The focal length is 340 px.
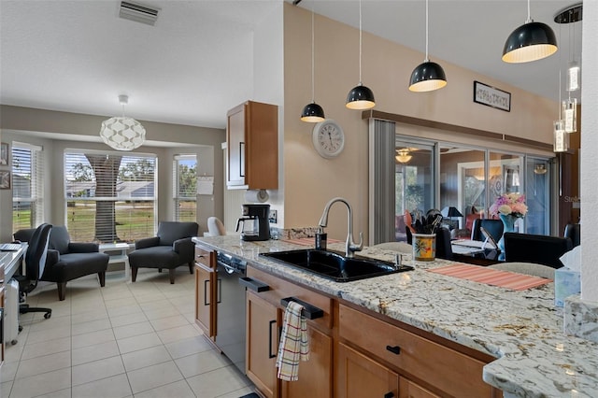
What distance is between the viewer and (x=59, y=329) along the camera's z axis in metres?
3.37

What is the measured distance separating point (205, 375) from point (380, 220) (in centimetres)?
204

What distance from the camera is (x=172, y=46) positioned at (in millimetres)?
3270

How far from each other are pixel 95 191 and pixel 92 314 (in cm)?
301

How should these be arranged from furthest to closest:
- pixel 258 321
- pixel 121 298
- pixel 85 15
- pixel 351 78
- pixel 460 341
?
pixel 121 298 → pixel 351 78 → pixel 85 15 → pixel 258 321 → pixel 460 341

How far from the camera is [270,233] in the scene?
2.99 meters

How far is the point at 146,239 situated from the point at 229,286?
3.88 meters

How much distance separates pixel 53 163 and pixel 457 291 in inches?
254

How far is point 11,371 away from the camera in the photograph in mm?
2549

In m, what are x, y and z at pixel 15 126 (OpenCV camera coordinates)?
(-4.01, -1.02, 4.82)

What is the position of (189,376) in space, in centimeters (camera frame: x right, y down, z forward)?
(-80, 129, 248)

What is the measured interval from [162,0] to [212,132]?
4.11 meters

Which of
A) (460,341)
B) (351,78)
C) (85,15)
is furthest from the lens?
(351,78)

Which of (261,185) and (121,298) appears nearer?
(261,185)

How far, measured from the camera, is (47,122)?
5.05 m

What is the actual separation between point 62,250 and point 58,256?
0.63 metres

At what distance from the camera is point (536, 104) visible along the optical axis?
545 cm

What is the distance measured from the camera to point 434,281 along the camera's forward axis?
1.56 metres

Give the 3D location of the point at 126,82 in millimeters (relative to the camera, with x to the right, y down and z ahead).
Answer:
(-2092, -1412, 4141)

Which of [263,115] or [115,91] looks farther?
[115,91]

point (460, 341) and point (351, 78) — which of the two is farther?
point (351, 78)

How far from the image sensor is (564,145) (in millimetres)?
3367

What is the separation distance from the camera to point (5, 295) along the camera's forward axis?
2.90 metres
